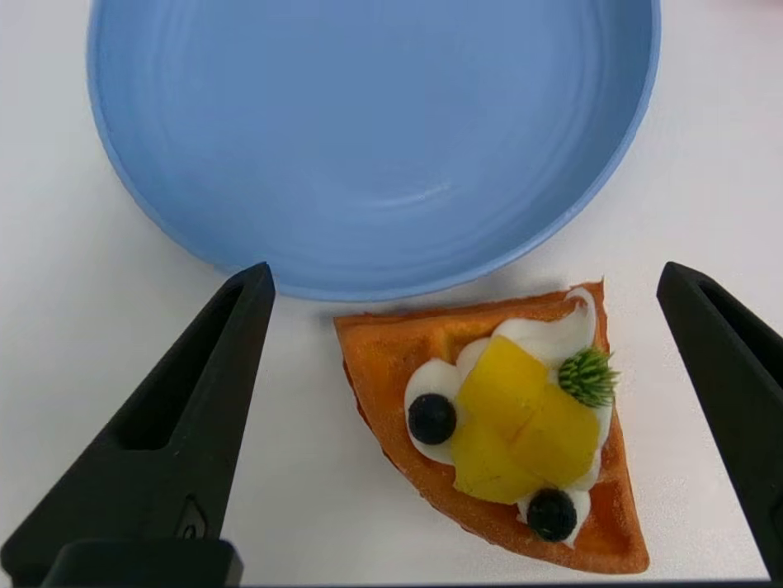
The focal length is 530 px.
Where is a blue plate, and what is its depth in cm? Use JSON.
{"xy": [360, 141], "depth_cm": 20.3}
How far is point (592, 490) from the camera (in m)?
0.149
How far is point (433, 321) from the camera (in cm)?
16.4
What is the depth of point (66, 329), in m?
0.201
